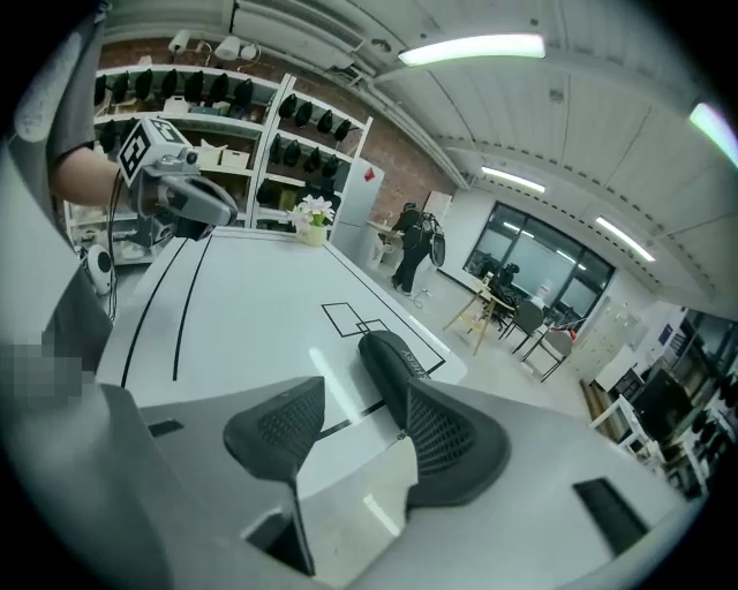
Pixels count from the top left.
the point at column 459, row 150 observed depth = 2.53 m.
estimated 3D distance, the point at column 526, row 287 to the point at column 468, row 201 = 2.79 m.
estimated 3D distance, the case at column 392, row 360 to the point at column 216, row 376 = 0.23 m.
3D distance between the point at column 446, row 229 and the point at column 459, row 150 = 2.45 m.
the case at column 392, row 360 depth estimate = 0.22 m.
the point at column 446, row 229 camera range = 4.76 m.
farther of the point at column 230, row 160 and the point at column 216, row 376 = The point at column 230, row 160.
